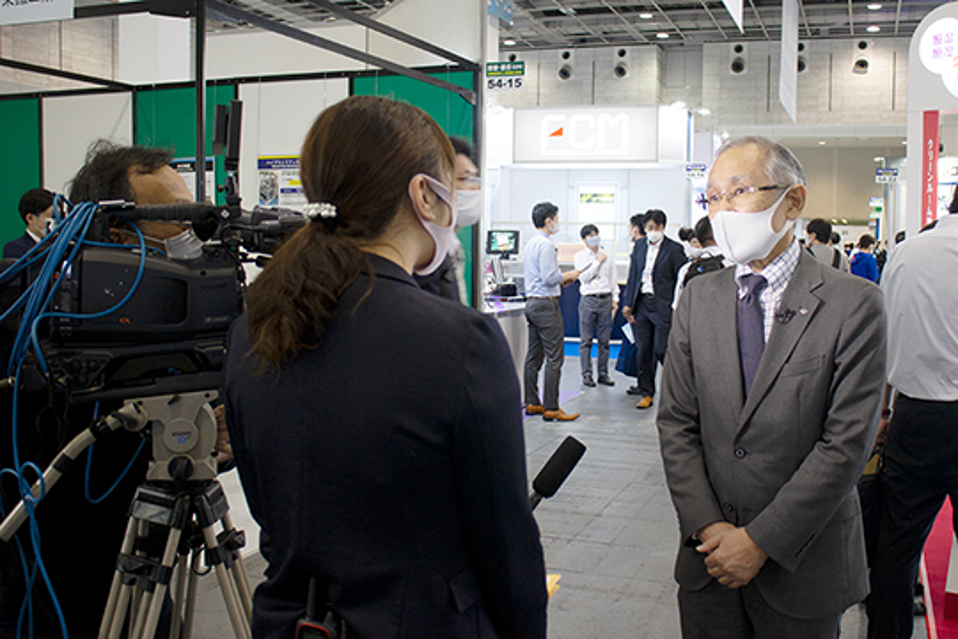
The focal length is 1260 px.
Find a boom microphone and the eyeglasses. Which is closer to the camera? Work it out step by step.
Boom microphone: at (556, 469), depth ~ 179.2 cm
Eyeglasses: at (735, 196), depth ~ 235.1 cm
Depths: 179.2 < 235.1
Answer: boom microphone
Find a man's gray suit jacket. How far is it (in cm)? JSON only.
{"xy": [776, 433], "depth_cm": 217.3}
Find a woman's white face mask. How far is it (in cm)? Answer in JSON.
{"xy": [435, 229], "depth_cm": 171.8}
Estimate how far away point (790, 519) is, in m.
2.127
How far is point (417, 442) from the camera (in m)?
1.580
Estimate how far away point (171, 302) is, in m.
2.046
